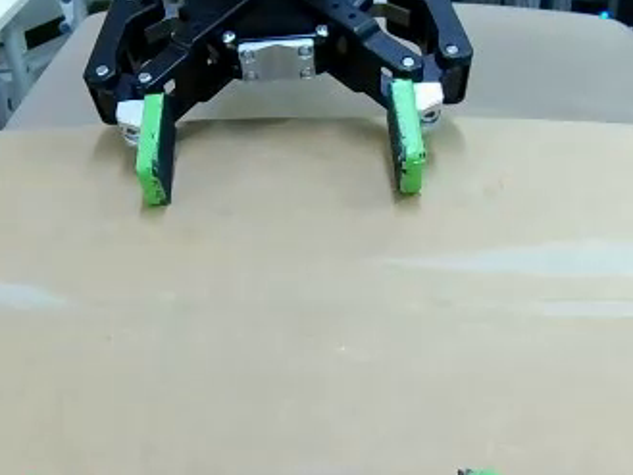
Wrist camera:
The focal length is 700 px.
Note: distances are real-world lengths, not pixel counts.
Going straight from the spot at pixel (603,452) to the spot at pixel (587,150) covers 142 mm.
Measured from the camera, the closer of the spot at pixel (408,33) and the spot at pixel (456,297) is the spot at pixel (456,297).
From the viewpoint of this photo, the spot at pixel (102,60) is 262 mm away.
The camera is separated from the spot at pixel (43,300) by 194 mm.
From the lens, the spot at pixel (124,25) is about 270 mm away.
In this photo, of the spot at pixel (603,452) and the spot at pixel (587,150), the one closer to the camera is the spot at pixel (603,452).
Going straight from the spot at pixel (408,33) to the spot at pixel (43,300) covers 194 mm.
